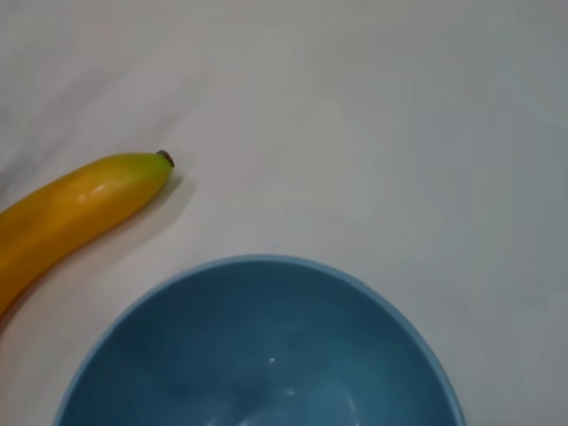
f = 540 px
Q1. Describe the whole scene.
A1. An empty-looking blue bowl is partly visible at the bottom of the view, on a plain whitish surface. A yellow-orange banana with a green tip lies to the left, running off the edge of the picture. The rest of the surface is bare, with some soft shadows.

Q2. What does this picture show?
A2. A blue bowl and a yellow banana with a greenish tip sit on a pale surface.

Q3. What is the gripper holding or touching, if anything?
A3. Nothing that can be seen; no gripper is visible.

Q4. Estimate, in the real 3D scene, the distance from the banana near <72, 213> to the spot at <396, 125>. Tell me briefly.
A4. Best guess: 0.198 metres.

